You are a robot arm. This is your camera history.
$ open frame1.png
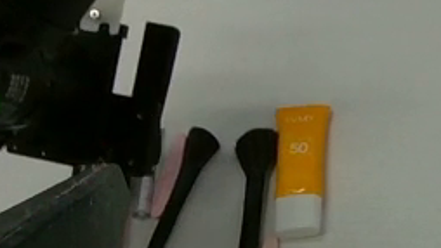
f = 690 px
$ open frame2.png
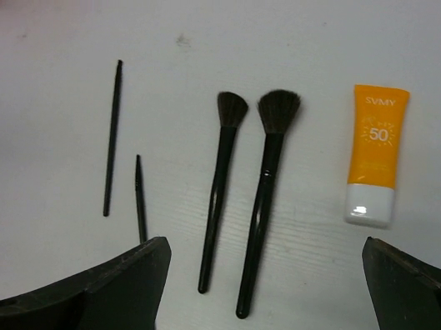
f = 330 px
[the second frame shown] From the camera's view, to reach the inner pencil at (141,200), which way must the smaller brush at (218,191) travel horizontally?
left

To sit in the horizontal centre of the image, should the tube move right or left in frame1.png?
left

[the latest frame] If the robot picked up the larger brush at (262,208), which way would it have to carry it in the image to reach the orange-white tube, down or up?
up

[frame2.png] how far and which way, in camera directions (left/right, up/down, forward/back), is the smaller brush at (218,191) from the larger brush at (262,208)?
left by 1.4 inches, up by 0.5 inches, forward by 0.5 inches

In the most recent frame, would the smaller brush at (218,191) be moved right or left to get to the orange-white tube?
right

